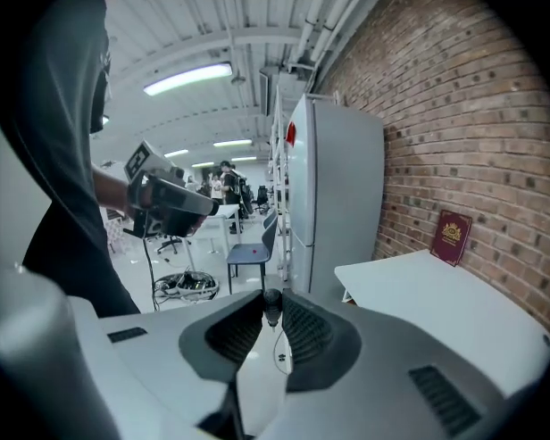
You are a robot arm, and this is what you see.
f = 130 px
Prompt: Guess how far the surface at (252, 146) is from the lens.
1) 2138 millimeters
2) 3957 millimeters
Response: 2

Prompt: Please identify which of the surface at (331, 178) and the surface at (156, 296) is nearest the camera.
1) the surface at (331, 178)
2) the surface at (156, 296)
Response: 1

Prompt: Looking at this photo, what's the depth of the surface at (305, 269)?
1) 1595 millimeters
2) 813 millimeters
Response: 2

